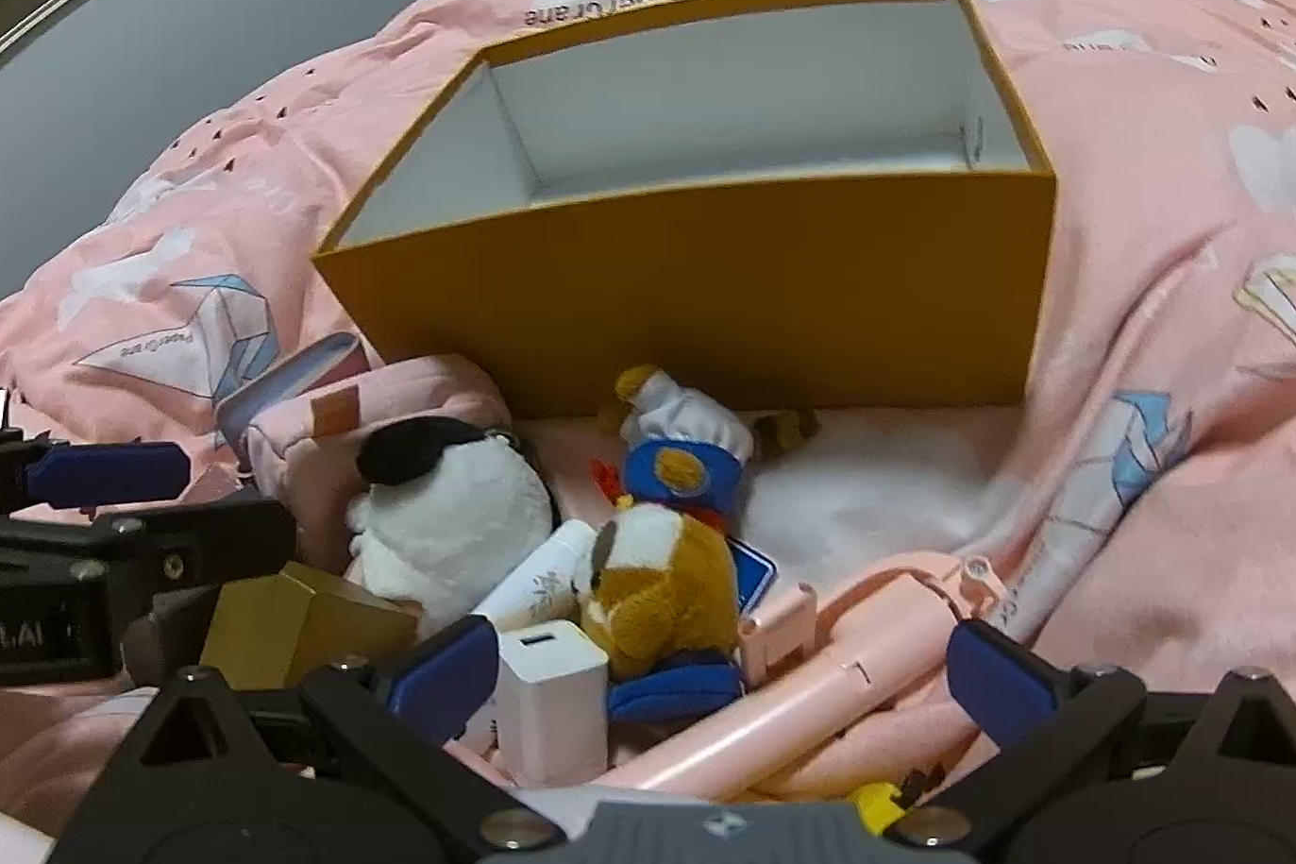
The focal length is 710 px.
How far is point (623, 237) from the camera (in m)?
0.240
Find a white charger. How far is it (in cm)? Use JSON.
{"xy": [556, 694], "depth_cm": 22.0}
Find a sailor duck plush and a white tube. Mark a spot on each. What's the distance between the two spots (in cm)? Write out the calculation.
Sailor duck plush: at (683, 463), depth ≈ 25.4 cm
White tube: at (532, 576), depth ≈ 26.0 cm
Offset in the image plane ≈ 7.3 cm
Depth offset = 26.0 - 25.4 = 0.6 cm
Straight-line distance = √(offset in the image plane² + depth offset²) = √(7.3² + 0.6²) = 7.3 cm
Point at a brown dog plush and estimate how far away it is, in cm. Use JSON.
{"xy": [664, 585], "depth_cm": 22.6}
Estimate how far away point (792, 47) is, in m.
0.363
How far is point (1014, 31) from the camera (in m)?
0.552
